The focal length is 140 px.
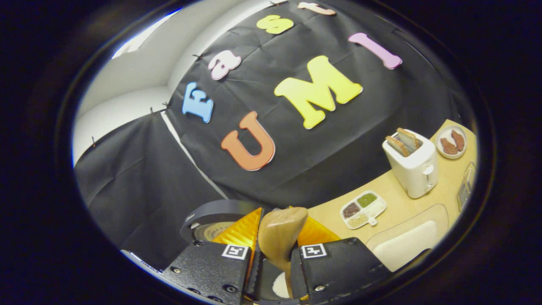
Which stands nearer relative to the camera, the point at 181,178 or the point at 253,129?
the point at 253,129

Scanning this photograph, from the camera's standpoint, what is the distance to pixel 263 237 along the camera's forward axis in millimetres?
69

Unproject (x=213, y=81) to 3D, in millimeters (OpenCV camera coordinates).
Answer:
(-399, -564, 719)

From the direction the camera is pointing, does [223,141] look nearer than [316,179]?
No

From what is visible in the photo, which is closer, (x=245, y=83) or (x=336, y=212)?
(x=336, y=212)

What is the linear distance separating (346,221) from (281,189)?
0.420 meters

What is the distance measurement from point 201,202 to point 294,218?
1063mm

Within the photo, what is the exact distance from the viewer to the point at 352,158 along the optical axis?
0.576 m

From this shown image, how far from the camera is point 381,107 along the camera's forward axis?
444 millimetres

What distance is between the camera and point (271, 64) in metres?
0.580

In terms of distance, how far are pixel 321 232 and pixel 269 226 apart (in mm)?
47

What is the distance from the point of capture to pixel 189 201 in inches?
35.60

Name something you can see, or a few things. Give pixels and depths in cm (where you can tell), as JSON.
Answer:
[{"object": "lid", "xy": [211, 220]}, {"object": "wooden spoon", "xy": [280, 239], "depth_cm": 6.8}, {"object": "white toaster", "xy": [413, 163]}, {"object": "small plate", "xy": [452, 142]}, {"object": "pale mat", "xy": [408, 242]}]

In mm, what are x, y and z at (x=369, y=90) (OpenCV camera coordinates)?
(453, -346, 444)

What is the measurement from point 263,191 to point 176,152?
801 millimetres

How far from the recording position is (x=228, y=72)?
0.664 meters

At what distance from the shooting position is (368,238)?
25.9cm

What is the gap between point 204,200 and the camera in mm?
888
